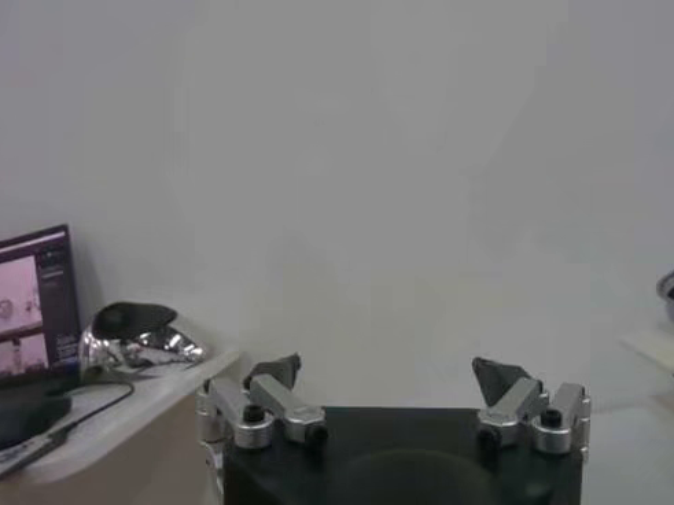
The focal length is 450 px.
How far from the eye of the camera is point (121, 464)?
859 millimetres

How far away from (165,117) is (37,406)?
488mm

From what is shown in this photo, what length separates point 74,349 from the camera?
821 millimetres

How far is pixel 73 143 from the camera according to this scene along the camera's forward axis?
85.1 centimetres

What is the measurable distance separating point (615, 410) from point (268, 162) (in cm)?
65.6

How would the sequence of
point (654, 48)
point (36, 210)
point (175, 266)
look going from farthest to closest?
1. point (36, 210)
2. point (175, 266)
3. point (654, 48)

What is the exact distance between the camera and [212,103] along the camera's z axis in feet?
2.555

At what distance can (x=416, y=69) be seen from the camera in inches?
27.26

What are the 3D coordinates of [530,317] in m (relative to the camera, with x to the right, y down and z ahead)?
(0.293, 0.098, 0.662)

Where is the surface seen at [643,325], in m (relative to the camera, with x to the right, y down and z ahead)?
(0.447, 0.107, 0.623)

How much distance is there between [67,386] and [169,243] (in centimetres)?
27.7

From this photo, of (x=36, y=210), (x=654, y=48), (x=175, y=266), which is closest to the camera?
(x=654, y=48)

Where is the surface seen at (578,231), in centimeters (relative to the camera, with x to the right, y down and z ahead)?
(35.6, -3.1, 64.1)

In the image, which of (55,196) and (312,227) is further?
(55,196)

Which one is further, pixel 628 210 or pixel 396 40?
pixel 396 40

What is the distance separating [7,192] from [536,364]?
3.243 ft

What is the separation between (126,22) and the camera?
817mm

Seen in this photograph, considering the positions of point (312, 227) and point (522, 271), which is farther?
point (312, 227)

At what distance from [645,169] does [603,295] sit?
19.1cm

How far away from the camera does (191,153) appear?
31.13 inches

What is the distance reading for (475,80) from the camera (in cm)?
67.1

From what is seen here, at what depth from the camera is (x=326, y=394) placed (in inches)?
29.44

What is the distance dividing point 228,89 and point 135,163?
0.699 ft
